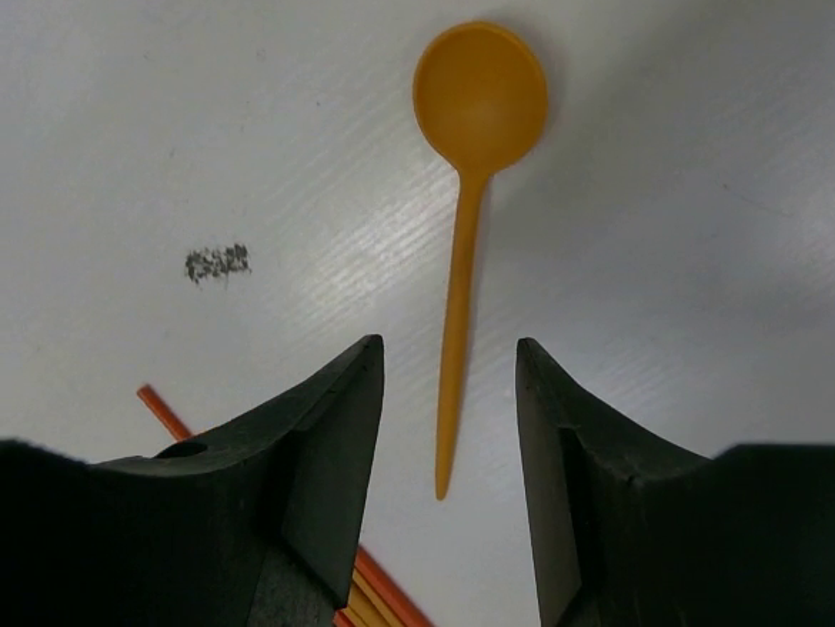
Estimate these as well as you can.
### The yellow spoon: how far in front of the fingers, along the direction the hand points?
Around 7.0cm to go.

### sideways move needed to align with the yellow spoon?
It comes to 0.9cm to the right.

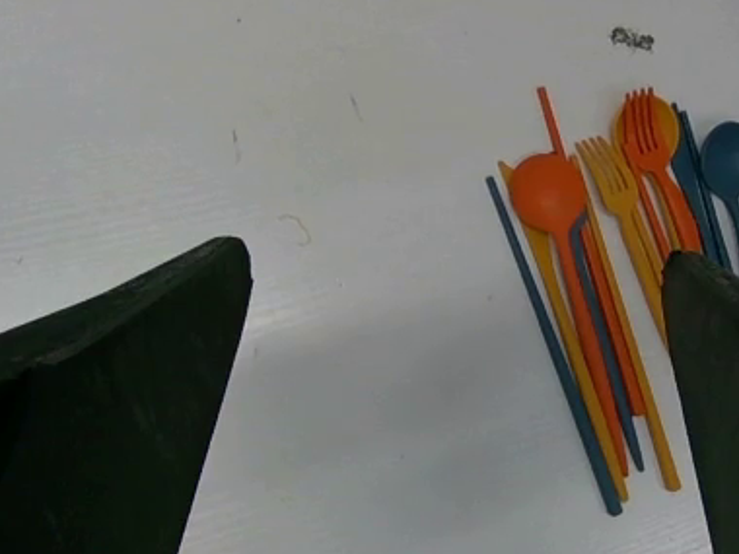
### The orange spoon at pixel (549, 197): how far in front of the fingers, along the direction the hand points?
Around 16.9cm to go.

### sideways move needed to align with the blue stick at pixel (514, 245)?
It comes to 2.2cm to the right.

